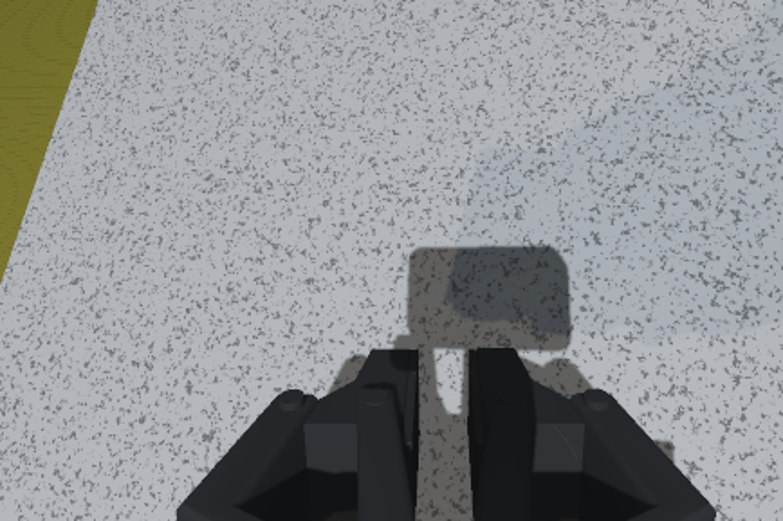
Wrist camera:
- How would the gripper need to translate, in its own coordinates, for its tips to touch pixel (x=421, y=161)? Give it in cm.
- Left 0.7 cm, up 3.6 cm and forward 7.0 cm
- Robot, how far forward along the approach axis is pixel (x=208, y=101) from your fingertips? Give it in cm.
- Approximately 9.9 cm
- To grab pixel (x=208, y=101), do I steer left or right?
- Left
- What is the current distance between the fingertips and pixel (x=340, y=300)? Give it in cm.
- Approximately 5.8 cm
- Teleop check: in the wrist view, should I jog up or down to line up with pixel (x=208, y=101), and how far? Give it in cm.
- Up 5.1 cm
